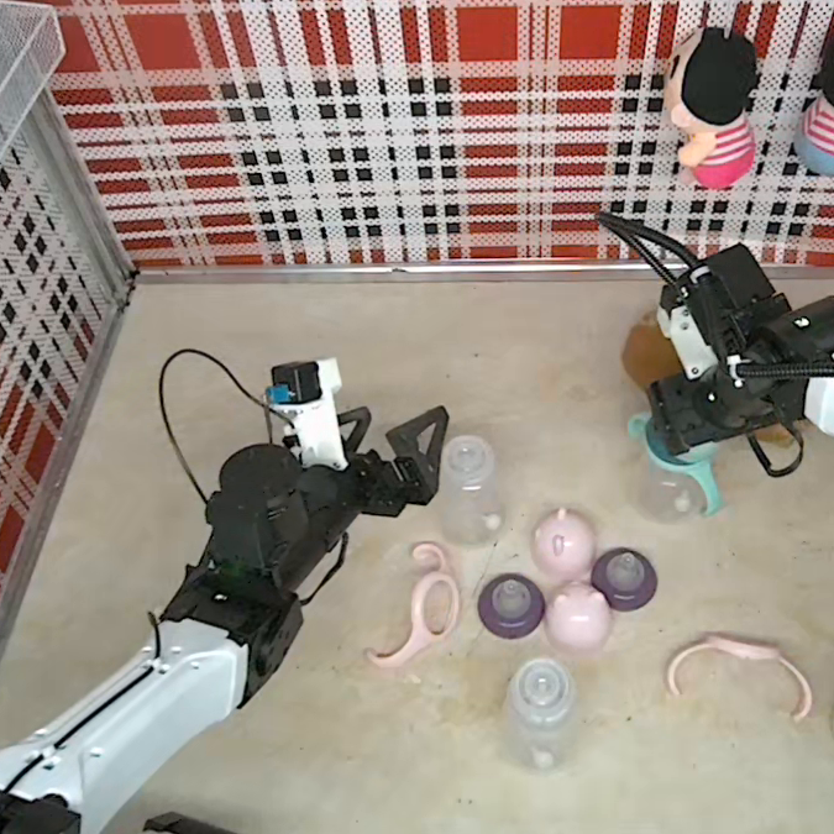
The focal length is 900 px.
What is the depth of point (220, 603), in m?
0.64
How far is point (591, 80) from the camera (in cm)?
107.4
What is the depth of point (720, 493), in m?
0.91
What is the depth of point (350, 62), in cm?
103.8
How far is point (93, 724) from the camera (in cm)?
50.0
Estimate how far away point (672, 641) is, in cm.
90.7
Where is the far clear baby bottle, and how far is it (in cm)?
(657, 492), 99.6 cm
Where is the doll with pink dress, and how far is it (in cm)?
(713, 73), 96.1 cm
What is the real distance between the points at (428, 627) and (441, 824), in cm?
17.3
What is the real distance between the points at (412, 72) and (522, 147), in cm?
17.1
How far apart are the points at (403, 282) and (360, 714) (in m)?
0.62
